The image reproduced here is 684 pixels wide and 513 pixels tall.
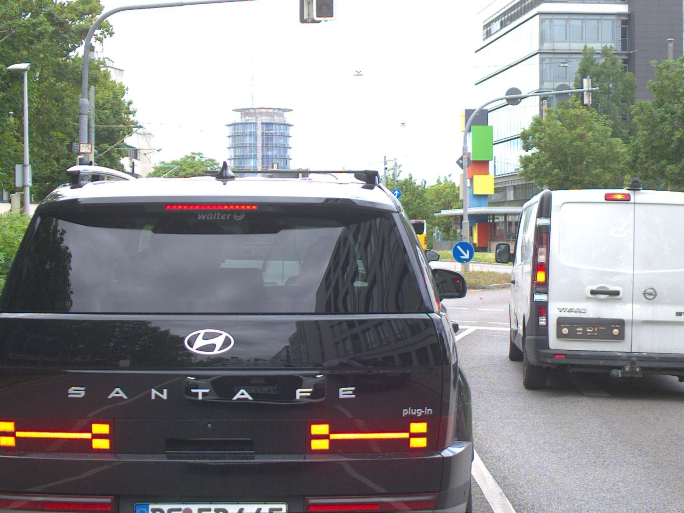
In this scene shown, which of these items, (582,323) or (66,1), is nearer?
(582,323)

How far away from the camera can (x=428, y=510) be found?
16.2 feet

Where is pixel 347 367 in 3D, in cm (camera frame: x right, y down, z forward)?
(2, 37, 487)

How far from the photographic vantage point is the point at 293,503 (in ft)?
16.1

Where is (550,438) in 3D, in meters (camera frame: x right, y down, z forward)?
(1.56, 1.36, 11.02)

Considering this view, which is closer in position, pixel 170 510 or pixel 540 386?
pixel 170 510

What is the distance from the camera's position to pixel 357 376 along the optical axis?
4739 mm

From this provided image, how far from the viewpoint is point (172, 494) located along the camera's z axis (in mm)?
4860

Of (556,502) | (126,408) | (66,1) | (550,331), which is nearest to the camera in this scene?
(126,408)

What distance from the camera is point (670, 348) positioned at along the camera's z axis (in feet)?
43.8

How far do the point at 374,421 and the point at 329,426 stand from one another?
0.15 meters

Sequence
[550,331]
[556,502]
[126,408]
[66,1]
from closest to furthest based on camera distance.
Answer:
1. [126,408]
2. [556,502]
3. [550,331]
4. [66,1]

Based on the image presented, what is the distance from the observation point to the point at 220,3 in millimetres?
28421

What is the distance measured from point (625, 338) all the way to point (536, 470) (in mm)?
4166

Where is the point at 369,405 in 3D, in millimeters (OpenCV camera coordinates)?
(91, 494, 4897)

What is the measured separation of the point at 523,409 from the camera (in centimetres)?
1270

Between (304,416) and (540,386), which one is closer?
(304,416)

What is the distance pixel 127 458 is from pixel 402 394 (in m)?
0.94

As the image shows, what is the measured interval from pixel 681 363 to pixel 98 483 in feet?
30.0

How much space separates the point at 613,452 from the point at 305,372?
19.7 feet

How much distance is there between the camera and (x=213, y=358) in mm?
5029

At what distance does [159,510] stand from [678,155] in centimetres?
6364

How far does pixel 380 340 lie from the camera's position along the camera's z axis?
4.87m
